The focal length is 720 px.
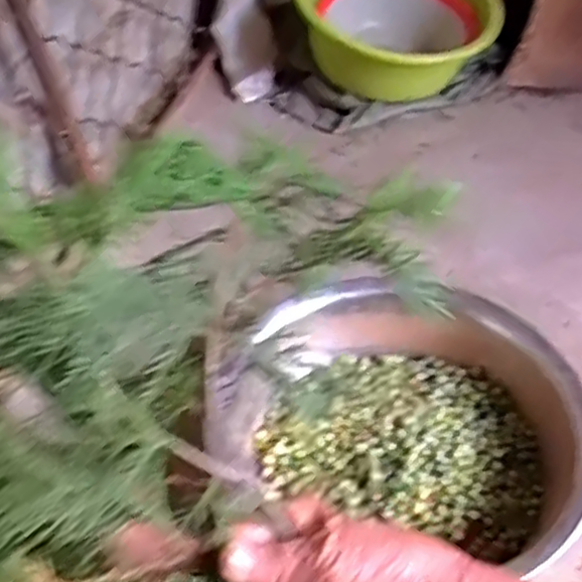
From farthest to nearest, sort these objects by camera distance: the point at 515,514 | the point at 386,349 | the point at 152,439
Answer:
the point at 386,349 → the point at 515,514 → the point at 152,439

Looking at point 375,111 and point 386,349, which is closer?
point 386,349

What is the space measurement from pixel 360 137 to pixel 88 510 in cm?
129.1

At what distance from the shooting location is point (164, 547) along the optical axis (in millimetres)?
354

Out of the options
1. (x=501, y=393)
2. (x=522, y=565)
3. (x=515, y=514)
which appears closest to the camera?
(x=522, y=565)

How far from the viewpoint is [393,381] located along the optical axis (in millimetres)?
1010

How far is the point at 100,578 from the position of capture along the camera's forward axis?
1.132 ft

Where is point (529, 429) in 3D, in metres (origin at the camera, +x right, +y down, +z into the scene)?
(0.305, 0.177, 0.934)

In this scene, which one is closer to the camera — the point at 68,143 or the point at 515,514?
the point at 515,514

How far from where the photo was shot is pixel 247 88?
5.314 feet

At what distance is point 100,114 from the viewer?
1.332m

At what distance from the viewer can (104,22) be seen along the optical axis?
4.381ft

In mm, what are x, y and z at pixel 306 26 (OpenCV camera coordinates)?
(33, -566, 1513)

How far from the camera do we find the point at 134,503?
0.355 metres

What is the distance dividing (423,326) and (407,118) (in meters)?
0.671

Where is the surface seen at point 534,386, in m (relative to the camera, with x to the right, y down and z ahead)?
(0.313, 0.122, 0.935)

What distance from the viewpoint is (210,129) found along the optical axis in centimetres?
176.0

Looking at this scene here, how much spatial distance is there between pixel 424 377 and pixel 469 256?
322mm

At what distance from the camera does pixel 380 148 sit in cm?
151.8

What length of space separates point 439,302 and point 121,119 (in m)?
0.870

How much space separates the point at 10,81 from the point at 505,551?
103.2 centimetres

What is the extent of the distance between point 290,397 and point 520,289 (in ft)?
1.626

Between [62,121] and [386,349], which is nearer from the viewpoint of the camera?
[386,349]
